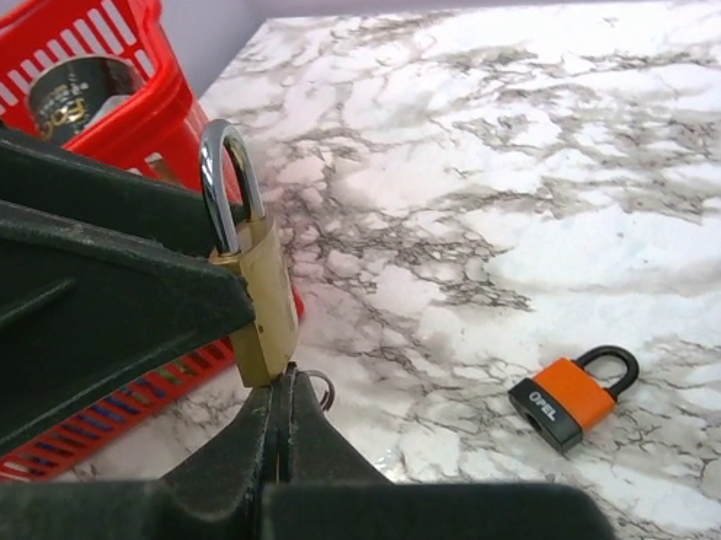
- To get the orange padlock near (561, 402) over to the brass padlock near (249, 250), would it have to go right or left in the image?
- Left
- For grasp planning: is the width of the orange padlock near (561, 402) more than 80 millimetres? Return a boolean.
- False
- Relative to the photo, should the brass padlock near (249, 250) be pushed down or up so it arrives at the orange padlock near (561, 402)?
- Down
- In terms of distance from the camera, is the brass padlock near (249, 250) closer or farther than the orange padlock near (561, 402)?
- Closer
